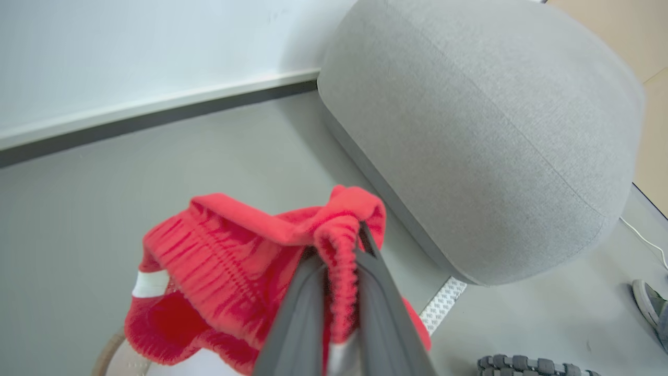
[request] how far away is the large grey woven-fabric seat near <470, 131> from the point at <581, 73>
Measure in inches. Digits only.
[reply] 12.0
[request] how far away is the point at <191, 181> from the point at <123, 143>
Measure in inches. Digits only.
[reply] 6.0
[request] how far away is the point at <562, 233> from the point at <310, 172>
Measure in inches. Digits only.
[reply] 18.5
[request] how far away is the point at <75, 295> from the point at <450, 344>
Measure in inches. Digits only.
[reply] 25.8
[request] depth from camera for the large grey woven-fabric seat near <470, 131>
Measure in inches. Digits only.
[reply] 14.3
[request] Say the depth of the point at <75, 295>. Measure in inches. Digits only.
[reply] 13.9
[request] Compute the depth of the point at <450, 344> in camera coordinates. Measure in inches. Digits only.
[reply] 20.1
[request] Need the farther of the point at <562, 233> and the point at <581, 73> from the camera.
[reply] point at <581, 73>
